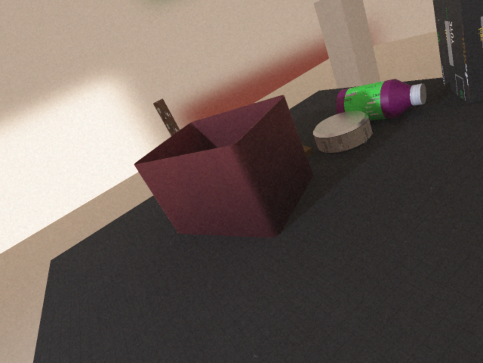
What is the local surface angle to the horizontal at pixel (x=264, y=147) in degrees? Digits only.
90
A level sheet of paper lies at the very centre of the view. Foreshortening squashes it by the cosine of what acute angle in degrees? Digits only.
66
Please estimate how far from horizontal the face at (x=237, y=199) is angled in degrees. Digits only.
90
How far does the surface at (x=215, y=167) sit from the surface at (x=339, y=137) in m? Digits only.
0.21
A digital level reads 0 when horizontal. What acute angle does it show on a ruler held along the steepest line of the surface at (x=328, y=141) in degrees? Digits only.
90
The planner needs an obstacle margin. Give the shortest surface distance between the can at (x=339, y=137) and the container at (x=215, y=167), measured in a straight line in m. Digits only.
0.05
